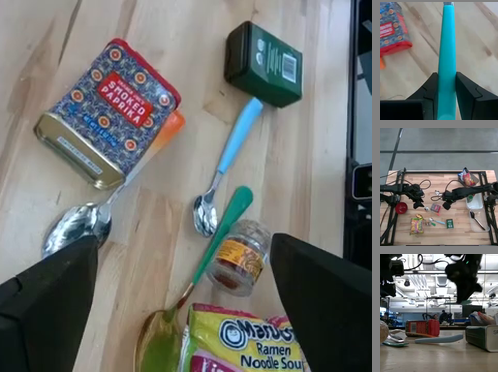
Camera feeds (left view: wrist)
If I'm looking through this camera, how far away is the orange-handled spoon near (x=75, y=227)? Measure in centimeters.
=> Approx. 22.3 cm
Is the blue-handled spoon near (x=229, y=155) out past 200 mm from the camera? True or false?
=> True
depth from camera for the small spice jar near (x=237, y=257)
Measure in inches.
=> Approx. 10.4 in
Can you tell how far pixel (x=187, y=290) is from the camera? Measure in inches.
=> Approx. 10.7 in
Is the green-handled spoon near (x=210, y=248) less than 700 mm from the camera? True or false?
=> True
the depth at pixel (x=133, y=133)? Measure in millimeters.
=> Approx. 219 mm
